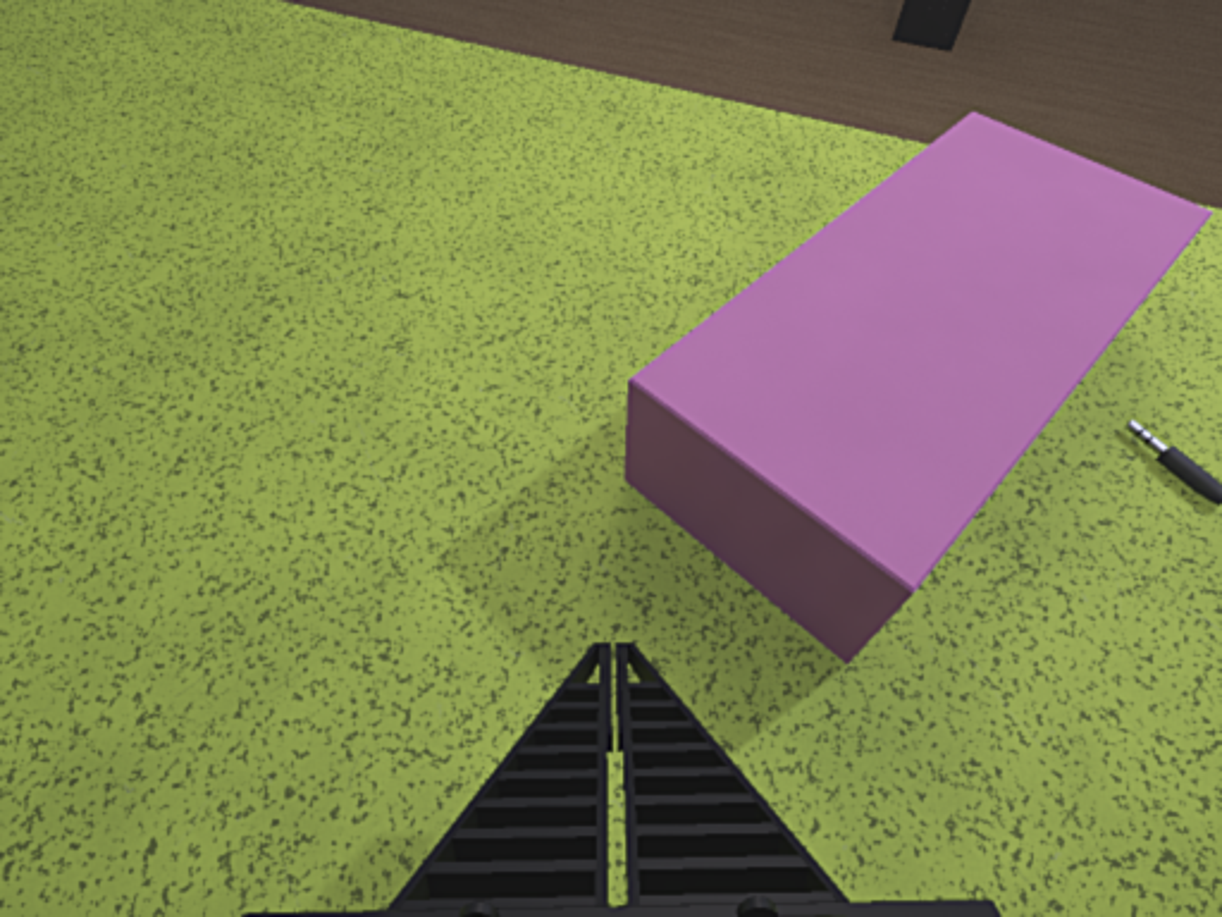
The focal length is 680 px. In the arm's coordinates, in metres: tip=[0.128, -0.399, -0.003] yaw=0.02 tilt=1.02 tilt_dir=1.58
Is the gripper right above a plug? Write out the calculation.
Plug: at (1180, 464)
Spot straight below the gripper: (612, 705)
Gap right in the picture ≈ 0.188 m
Gap up in the picture ≈ 0.072 m
Picture right, in the arm's axes = (cos(yaw), sin(yaw)) = (cos(0.02), sin(0.02)) = (1.000, 0.020)
Picture up, in the arm's axes = (-sin(yaw), cos(yaw)) = (-0.020, 1.000)
Move = gap right · picture right + gap up · picture up = 0.188 · (1.000, 0.020) + 0.072 · (-0.020, 1.000) = (0.187, 0.076) m
Goal = tip + move = (0.128, -0.399) + (0.187, 0.076) = (0.315, -0.323) m
Distance to move = √(0.187² + 0.076²) = 0.202 m
Lined up (within 0.02 m)? 0.202 ≥ 0.02, so no
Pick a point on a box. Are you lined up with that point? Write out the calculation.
Box: at (896, 371)
Spot straight below the gripper: (612, 705)
Gap right in the picture ≈ 0.078 m
Gap up in the picture ≈ 0.073 m
Picture right, in the arm's axes = (cos(yaw), sin(yaw)) = (cos(0.02), sin(0.02)) = (1.000, 0.020)
Picture up, in the arm's axes = (-sin(yaw), cos(yaw)) = (-0.020, 1.000)
Move = gap right · picture right + gap up · picture up = 0.078 · (1.000, 0.020) + 0.073 · (-0.020, 1.000) = (0.077, 0.075) m
Goal = tip + move = (0.128, -0.399) + (0.077, 0.075) = (0.205, -0.324) m
Distance to move = √(0.077² + 0.075²) = 0.107 m
Lined up (within 0.02 m)? 0.107 ≥ 0.02, so no
